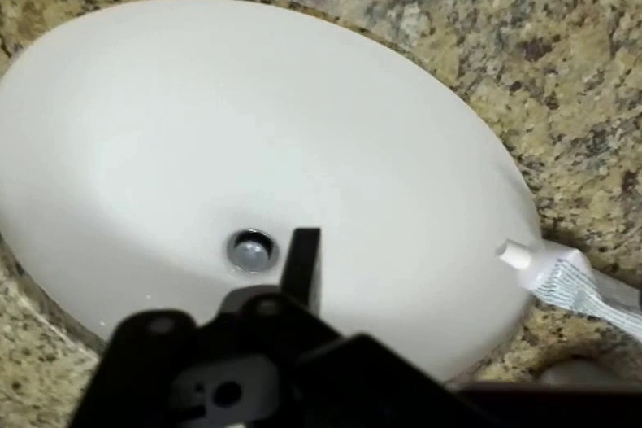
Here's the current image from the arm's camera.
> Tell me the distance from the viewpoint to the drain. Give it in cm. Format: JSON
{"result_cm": 45.2}
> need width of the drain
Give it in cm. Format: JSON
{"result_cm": 3.9}
